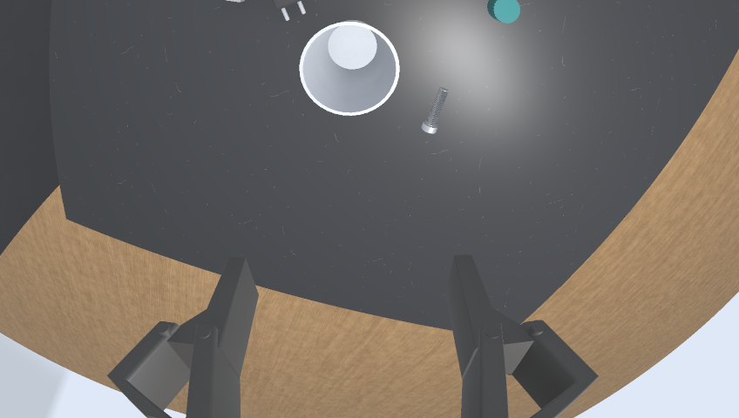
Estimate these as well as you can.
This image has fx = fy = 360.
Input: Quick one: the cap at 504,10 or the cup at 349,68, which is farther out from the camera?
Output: the cup
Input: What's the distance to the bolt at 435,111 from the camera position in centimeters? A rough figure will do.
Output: 41 centimetres
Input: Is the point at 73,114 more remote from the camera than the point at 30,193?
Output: no
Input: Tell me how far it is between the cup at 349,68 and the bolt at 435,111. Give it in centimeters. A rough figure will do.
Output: 11 centimetres
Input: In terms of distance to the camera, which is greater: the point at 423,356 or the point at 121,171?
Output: the point at 423,356
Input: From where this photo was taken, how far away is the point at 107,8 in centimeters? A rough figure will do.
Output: 31 centimetres
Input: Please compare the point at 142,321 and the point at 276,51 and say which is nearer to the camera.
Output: the point at 276,51
